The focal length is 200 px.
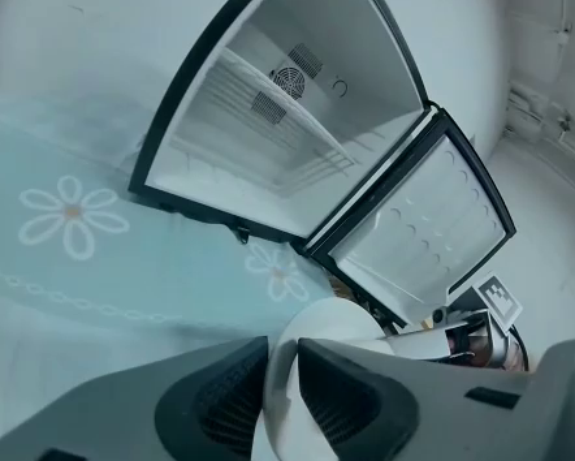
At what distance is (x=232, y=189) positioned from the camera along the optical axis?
0.404 meters

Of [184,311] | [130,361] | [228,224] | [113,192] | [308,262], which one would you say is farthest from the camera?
[308,262]

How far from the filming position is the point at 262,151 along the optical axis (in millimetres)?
504

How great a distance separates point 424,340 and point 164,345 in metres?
0.260

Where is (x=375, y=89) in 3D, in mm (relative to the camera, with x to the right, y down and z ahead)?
(209, -338, 390)

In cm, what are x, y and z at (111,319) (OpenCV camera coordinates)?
(-17.4, 8.7, 14.4)

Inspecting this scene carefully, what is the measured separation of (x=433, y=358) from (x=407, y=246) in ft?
1.124

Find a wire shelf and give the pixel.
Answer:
(288, 129)

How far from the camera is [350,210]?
43.0 cm

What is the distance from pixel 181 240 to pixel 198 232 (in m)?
0.040

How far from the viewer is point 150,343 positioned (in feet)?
0.514

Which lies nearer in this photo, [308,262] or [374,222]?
[374,222]

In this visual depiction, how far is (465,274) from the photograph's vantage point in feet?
1.402

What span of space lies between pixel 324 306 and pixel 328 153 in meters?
0.457

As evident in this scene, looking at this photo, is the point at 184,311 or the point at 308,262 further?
the point at 308,262

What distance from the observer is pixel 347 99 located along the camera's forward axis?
47.0cm

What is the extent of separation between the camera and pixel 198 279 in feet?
0.842

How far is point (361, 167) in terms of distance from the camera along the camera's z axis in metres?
0.425
